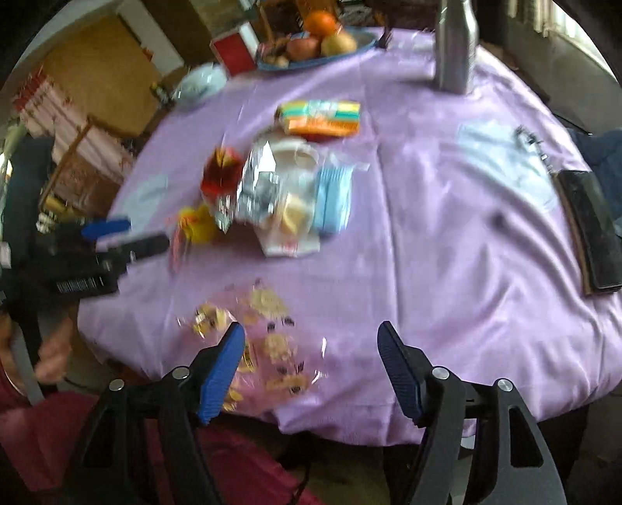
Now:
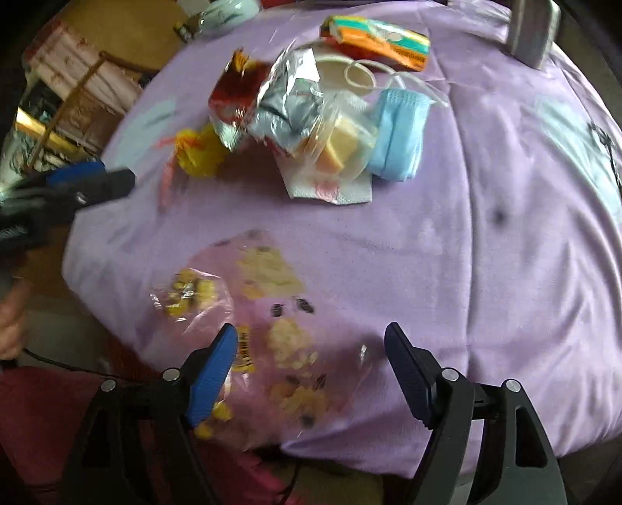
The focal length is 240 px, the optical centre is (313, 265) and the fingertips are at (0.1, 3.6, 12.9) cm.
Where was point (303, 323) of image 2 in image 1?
[288, 332]
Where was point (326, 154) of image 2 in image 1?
[283, 224]
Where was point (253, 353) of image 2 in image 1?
[253, 358]
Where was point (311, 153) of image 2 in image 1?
[275, 223]
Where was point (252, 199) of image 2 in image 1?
[240, 259]
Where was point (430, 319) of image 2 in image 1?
[369, 322]
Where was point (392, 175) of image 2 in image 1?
[331, 230]
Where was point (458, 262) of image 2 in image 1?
[385, 280]
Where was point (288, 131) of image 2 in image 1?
[259, 209]
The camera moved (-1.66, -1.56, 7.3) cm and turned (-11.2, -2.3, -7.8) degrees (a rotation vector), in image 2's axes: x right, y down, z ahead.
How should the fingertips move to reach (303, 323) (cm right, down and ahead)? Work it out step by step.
Match in image 1: (288, 332)
Lens distortion: too large to triangulate
Depth by eye: about 13.7 cm
Right of the camera = (x - centre x) * depth / focal length = (303 - 313) * 13.7 / 240 = -0.6 cm
Down from the camera = (y - centre y) * depth / focal length = (323 - 265) * 13.7 / 240 = 3.3 cm
Offset = (right, down, depth) - fingertips = (-0.6, 3.3, 13.7) - (0.1, 3.6, 12.9) = (-0.7, -0.3, 0.8) cm
If I closed now, would that point be between the fingertips? maybe
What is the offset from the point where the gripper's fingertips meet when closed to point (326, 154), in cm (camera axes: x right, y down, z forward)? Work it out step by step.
Match in image 1: (283, 224)
Lens distortion: too large to triangulate
Depth by eye: about 12.8 cm
Right of the camera: about 0.7 cm
Down from the camera: about -6.4 cm
Offset = (right, down, depth) - fingertips = (0.7, -6.4, 12.8) - (0.1, 3.6, 12.9) = (0.6, -10.0, -0.1) cm
If I closed now, would that point be between the fingertips? no
